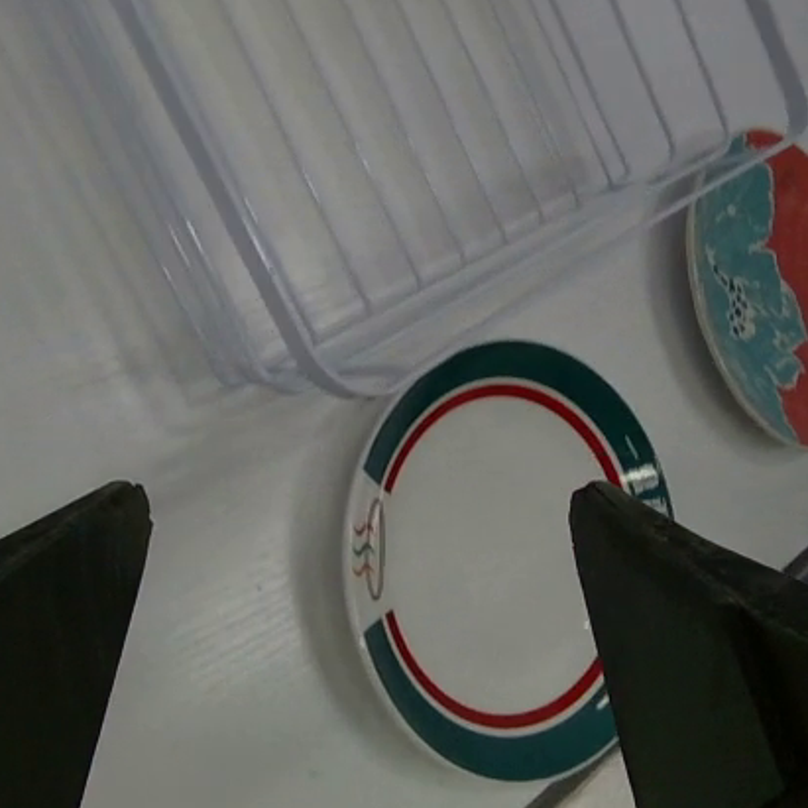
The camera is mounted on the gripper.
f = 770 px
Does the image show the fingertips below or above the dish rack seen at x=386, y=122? below
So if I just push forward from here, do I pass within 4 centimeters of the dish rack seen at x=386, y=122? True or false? false
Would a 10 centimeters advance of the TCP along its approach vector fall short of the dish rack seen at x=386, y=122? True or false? true
